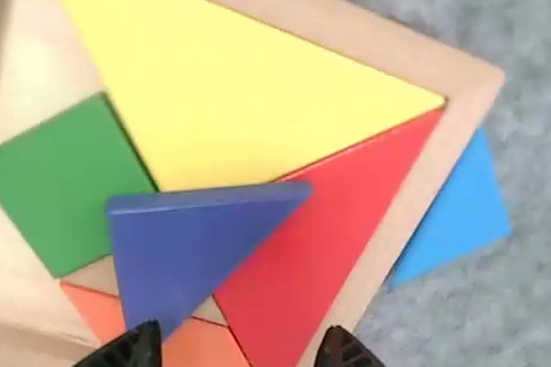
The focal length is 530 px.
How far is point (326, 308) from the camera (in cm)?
15.5
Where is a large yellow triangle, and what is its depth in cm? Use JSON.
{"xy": [227, 89], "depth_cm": 12.4}
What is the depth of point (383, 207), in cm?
14.0
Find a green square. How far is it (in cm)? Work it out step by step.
Position in the image: (56, 191)
Endpoints: (35, 127), (107, 254)
Apparent size = sqrt((107 - 35)^2 + (254 - 127)^2) = 146 px
True size ≈ 3.6 cm
Distance from the camera = focal length * true size / apparent size = 530 * 3.6 / 146 = 13.1 cm
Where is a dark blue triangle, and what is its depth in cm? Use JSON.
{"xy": [180, 243], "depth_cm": 13.4}
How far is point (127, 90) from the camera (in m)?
0.12
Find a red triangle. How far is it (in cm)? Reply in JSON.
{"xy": [322, 256], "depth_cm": 14.7}
